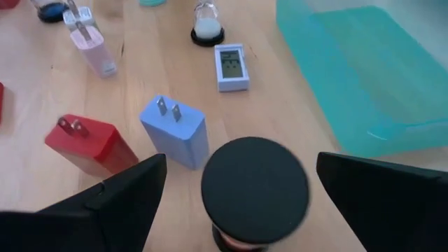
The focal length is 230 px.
Suppose the lens faces south horizontally: is the red block at <89, 143> more to the west or east of the image centre? Answer: East.
Quick one: tapping the red block at <89, 143> to move it farther from the black round cap at <255, 183>. left or right side, as seen in the image? Answer: Right.
Does moving the blue block at <175, 131> a short way to the left in the image take it farther from the black round cap at <255, 183>? Answer: Yes.
